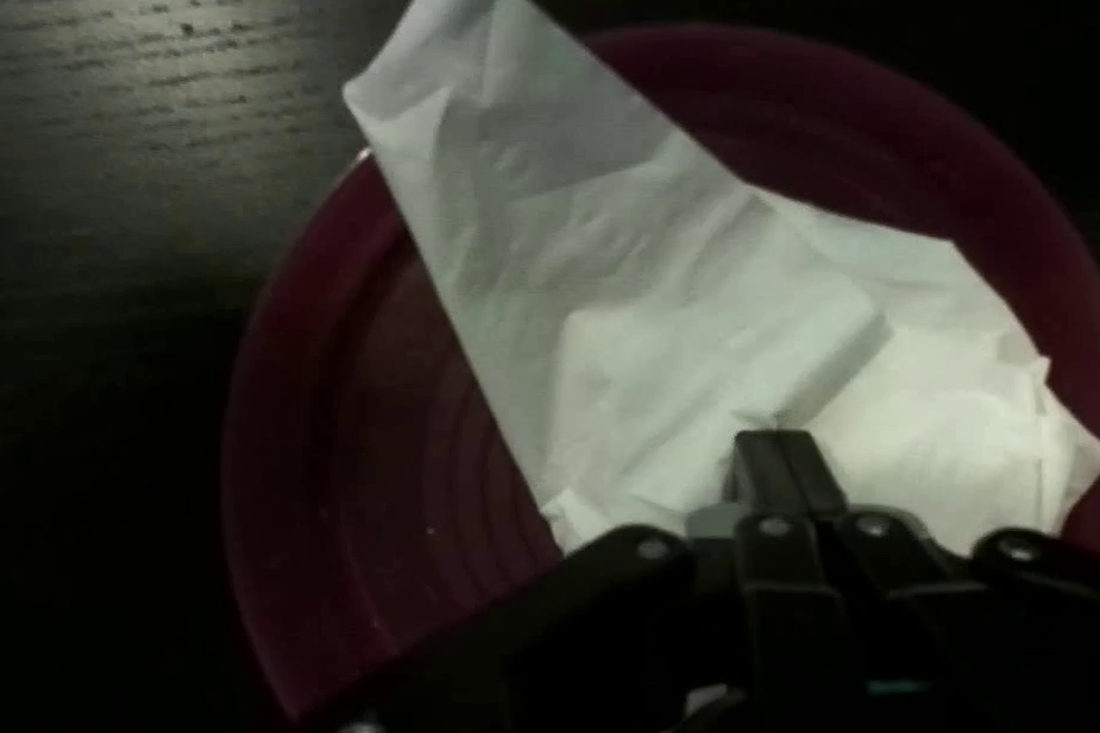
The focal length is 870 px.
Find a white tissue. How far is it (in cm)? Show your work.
Position in the image: (680, 310)
Edge pixels: (563, 548), (776, 196)
Size in the image = sqrt((776 - 563)^2 + (548 - 196)^2) = 411 px
Actual size ≈ 8.0 cm
Distance = focal length * actual size / size in the image = 870 * 8.0 / 411 = 16.9 cm
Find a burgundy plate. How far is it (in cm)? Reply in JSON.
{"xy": [384, 530], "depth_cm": 19.3}
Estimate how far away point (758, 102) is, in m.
0.176
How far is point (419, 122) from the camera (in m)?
0.158
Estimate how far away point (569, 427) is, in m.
0.174
